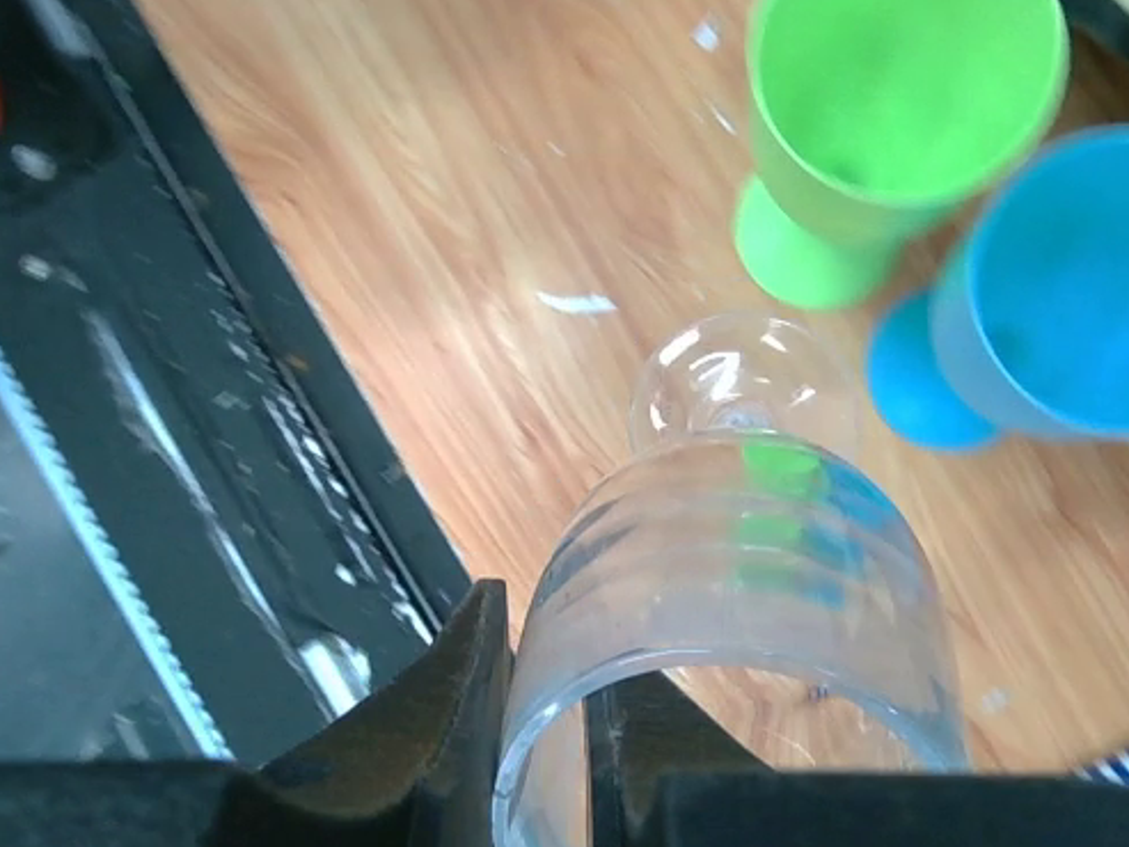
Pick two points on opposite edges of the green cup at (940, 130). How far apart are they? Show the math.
Physical size ~ 7.7 cm
Edge pixels: (752, 130), (1045, 130)
Size in the image = 1045 - 752 = 293 px
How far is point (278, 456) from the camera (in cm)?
43.5
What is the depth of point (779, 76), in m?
0.280
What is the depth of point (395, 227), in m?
0.427
